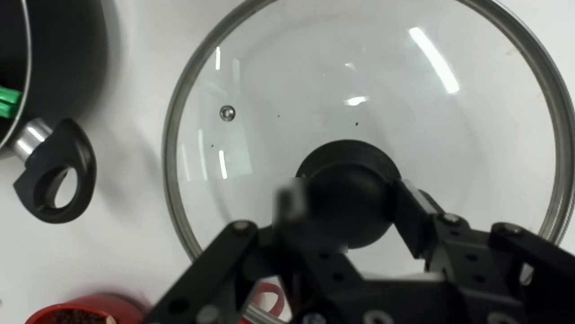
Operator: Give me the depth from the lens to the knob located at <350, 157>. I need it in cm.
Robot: ~16.2 cm
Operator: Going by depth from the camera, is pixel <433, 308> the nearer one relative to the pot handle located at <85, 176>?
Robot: yes
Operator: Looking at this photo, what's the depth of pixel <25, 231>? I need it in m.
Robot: ~0.384 m
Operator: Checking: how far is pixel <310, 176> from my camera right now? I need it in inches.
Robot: ~6.4 in
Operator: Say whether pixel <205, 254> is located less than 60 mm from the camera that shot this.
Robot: no
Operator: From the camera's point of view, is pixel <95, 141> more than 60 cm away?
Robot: no
